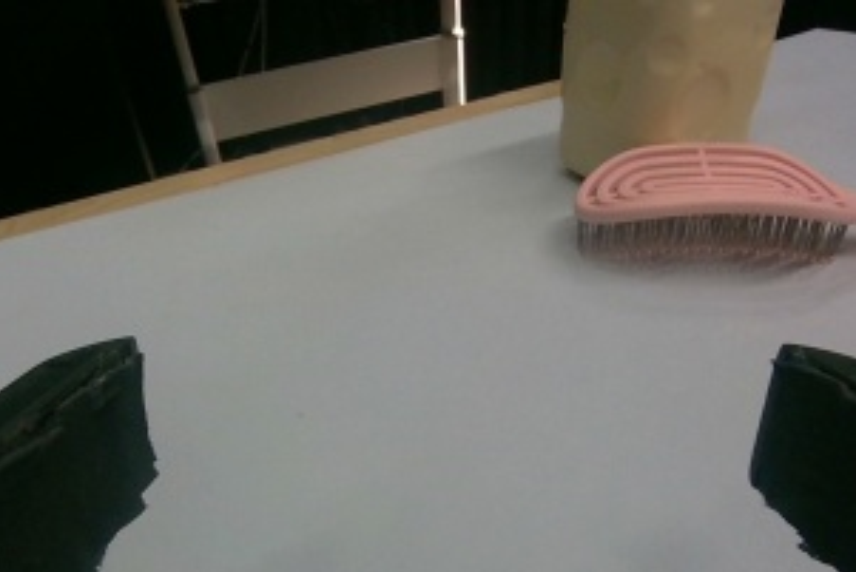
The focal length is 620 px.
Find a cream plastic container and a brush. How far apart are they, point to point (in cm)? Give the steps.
Cream plastic container: pixel (666, 58), depth: about 28.6 cm
Brush: pixel (692, 200), depth: about 26.6 cm
Gap in the image plane: about 7.1 cm
Depth gap = 28.6 - 26.6 = 2.0 cm
Distance = sqrt(gap in the image plane^2 + depth gap^2) = sqrt(7.1^2 + 2.0^2) = 7.4 cm
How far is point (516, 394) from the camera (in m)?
0.226
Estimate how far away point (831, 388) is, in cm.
7.7
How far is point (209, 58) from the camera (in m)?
1.695
